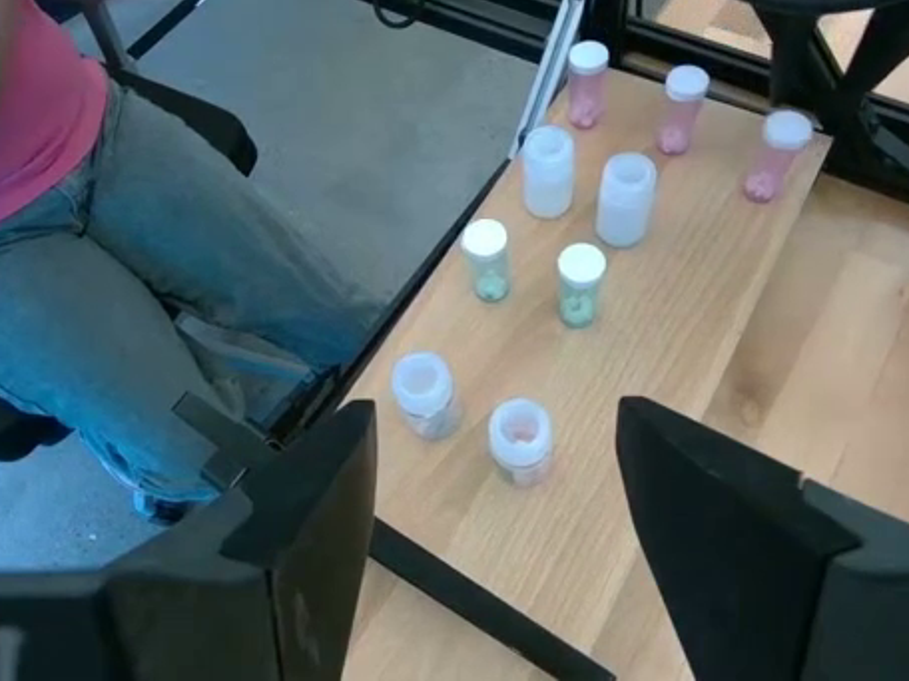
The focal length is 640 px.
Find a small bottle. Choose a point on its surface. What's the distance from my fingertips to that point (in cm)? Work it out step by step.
Where the fingertips would meet: pixel (514, 428), depth ≈ 10.9 cm
Small bottle: pixel (788, 126), depth ≈ 39.1 cm
Ahead = object depth − fingertip depth = 39.1 − 10.9 = 28.2 cm
Right of the fingertips ≈ 19.7 cm
Down from the fingertips ≈ -13.8 cm
Straight-line distance = √(ahead² + right² + down²) = √(28.2² + 19.7² + (-13.8)²) = 37.1 cm
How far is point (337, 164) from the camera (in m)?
1.766
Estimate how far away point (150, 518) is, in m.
1.274
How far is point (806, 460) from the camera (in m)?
0.401
